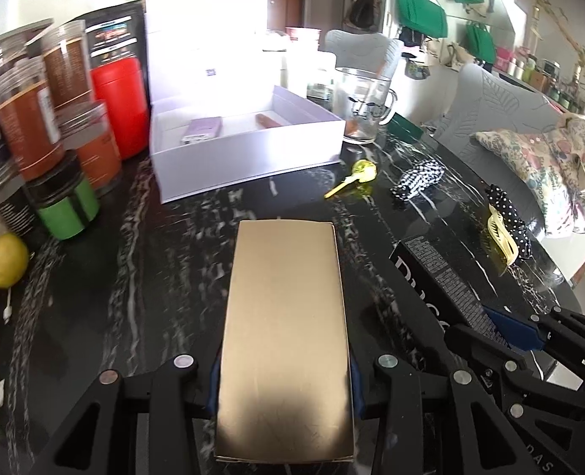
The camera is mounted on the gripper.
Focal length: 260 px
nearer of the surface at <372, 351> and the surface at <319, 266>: The surface at <372, 351>.
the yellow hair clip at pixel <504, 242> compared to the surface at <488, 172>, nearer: The yellow hair clip at pixel <504, 242>.
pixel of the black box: <440, 292>
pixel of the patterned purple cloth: Not in the image.
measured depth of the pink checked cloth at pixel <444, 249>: Not in view.
